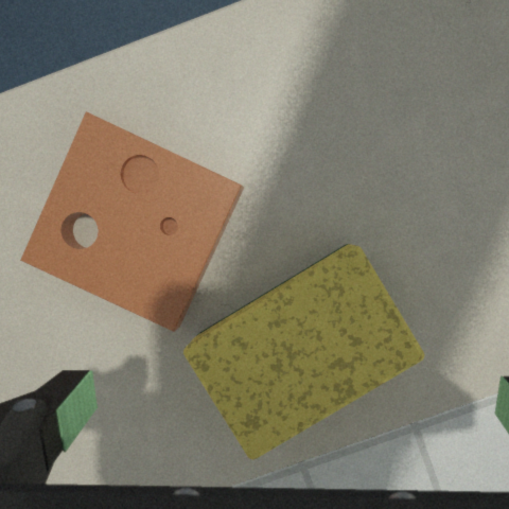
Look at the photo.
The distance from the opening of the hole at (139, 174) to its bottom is 0.3 cm.
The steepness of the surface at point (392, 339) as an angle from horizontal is 0 deg.
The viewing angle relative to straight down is 6 deg.
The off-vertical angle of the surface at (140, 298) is 90 deg.
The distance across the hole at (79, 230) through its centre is 1.7 cm.
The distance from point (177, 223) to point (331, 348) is 8.7 cm.
